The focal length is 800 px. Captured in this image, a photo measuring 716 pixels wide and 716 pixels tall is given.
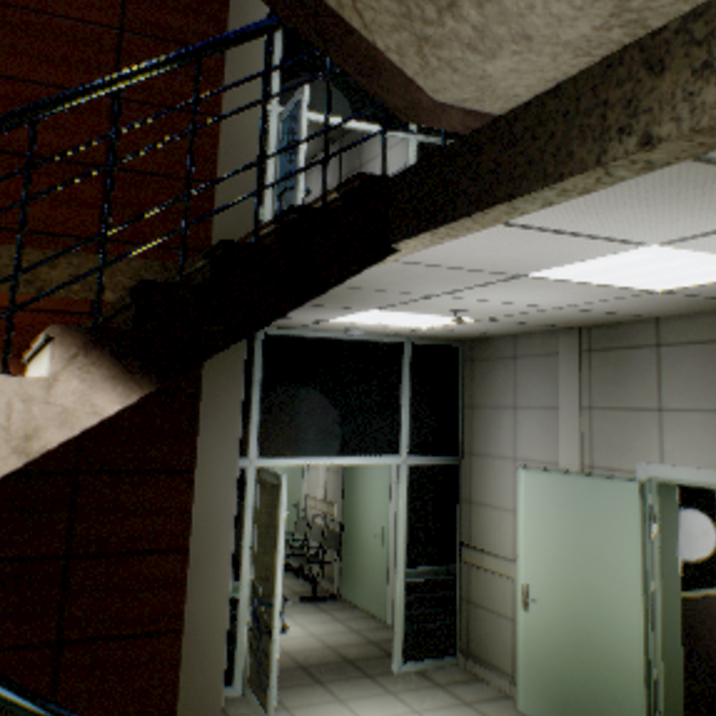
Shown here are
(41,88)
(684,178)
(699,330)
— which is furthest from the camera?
(699,330)

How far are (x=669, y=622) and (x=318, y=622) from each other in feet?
16.7

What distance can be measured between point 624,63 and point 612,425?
4968 millimetres

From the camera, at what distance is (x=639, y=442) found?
6.24 meters

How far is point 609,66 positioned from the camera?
6.57 ft

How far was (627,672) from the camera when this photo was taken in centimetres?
618

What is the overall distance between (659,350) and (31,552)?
4.56 m

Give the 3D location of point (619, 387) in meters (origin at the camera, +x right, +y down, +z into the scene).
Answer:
(2.15, 0.21, 6.46)

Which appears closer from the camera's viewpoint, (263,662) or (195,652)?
(195,652)

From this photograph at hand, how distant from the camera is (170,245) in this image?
558 cm

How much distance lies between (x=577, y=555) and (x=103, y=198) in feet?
15.0

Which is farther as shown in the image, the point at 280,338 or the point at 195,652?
the point at 280,338

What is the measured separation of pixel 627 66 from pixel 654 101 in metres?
0.16

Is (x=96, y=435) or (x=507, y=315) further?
(x=507, y=315)

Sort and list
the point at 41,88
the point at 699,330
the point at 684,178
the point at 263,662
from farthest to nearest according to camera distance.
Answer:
1. the point at 263,662
2. the point at 699,330
3. the point at 41,88
4. the point at 684,178

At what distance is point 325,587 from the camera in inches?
472

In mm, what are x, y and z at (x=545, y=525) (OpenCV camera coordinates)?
(1634, 1391, 7017)

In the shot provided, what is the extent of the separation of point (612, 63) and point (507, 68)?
29 cm

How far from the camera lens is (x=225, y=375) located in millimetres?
5678

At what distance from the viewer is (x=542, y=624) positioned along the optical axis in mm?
7007

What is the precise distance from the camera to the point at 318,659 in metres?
8.70

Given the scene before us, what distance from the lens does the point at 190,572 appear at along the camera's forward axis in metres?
5.55

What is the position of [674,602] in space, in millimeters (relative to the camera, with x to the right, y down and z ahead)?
(2379, 1778, 6080)
